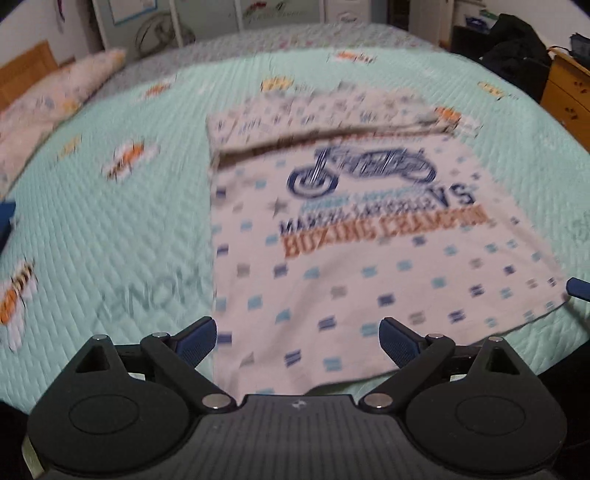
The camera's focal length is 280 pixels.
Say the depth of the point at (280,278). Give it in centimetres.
23.8 cm.
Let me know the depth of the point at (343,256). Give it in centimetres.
24.6 cm.
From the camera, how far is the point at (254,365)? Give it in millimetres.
194 mm.
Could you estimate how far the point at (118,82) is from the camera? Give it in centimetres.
90.0 cm.
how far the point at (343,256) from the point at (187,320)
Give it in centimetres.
15.0 cm.
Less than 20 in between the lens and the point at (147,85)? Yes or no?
No.
